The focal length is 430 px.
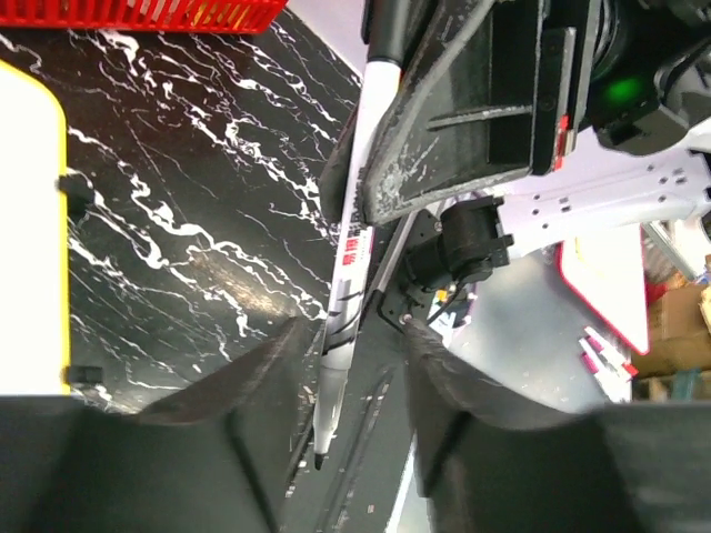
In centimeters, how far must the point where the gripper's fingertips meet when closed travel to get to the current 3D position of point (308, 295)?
34.0

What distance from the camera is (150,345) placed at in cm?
37.3

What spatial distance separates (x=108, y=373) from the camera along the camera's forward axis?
0.348m

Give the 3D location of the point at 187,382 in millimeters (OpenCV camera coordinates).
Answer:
(-150, 99, 380)

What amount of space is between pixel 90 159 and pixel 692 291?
8.772 ft

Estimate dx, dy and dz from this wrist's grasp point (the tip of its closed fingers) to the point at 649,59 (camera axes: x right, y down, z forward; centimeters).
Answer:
(15.3, -12.8, 7.2)

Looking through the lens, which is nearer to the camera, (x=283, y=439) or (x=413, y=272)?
(x=283, y=439)

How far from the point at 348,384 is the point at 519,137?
0.366 m

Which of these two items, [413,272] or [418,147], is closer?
[418,147]

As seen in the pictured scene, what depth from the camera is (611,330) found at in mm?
876

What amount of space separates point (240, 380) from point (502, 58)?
0.141 m

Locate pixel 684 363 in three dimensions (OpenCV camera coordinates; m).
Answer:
(1.707, 0.485, 2.229)

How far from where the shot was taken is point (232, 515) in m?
0.074

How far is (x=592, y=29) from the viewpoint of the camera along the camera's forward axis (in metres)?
0.150

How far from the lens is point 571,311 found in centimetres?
80.8

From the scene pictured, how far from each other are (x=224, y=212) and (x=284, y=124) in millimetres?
160

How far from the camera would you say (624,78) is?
0.756ft

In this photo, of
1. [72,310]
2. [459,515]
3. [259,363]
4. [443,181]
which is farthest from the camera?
[72,310]

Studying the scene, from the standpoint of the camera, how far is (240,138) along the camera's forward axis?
1.645 feet

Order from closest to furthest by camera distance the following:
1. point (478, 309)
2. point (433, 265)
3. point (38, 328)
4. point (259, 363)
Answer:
point (259, 363), point (38, 328), point (433, 265), point (478, 309)

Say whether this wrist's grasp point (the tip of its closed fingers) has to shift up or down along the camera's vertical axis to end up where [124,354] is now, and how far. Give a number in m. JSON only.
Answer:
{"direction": "down", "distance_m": 0.051}

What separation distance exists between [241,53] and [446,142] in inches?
19.49

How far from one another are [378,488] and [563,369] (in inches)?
17.09

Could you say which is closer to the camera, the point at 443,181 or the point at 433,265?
the point at 443,181

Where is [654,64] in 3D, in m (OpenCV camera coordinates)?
(0.153, -0.106, 0.220)

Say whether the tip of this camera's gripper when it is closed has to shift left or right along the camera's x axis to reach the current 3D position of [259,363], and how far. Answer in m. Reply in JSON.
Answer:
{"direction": "left", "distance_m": 0.020}

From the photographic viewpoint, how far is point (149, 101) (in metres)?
0.448
